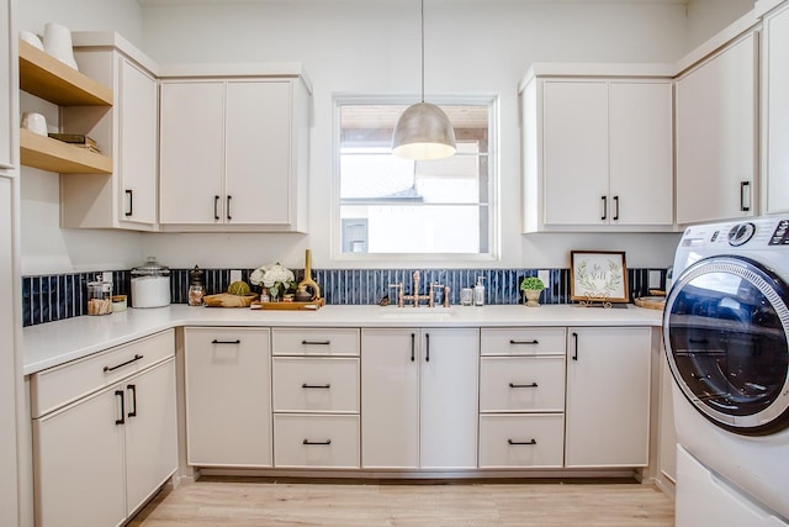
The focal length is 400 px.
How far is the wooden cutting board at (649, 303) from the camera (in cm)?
247.0
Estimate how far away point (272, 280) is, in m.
2.453
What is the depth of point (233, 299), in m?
2.432
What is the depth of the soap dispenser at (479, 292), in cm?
255.3
